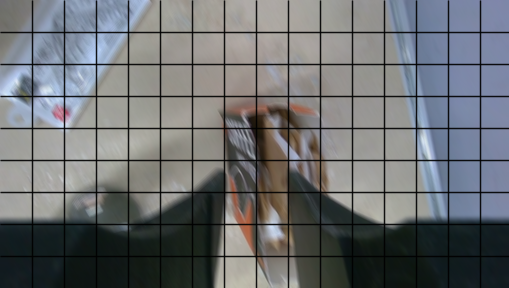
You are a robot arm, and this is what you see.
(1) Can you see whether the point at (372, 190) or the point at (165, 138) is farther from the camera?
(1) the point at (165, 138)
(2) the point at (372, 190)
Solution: 2
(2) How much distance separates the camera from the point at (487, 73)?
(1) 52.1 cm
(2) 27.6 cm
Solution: 2
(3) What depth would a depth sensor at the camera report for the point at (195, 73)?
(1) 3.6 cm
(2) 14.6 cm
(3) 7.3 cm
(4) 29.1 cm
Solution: 4
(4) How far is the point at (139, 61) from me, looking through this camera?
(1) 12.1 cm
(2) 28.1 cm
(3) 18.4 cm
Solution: 2
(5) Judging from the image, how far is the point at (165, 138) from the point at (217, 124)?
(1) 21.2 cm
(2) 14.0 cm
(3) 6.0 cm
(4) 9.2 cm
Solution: 3
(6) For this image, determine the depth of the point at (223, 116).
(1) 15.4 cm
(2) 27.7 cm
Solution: 2
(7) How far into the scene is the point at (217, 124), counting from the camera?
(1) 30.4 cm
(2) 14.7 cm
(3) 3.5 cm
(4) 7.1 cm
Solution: 1
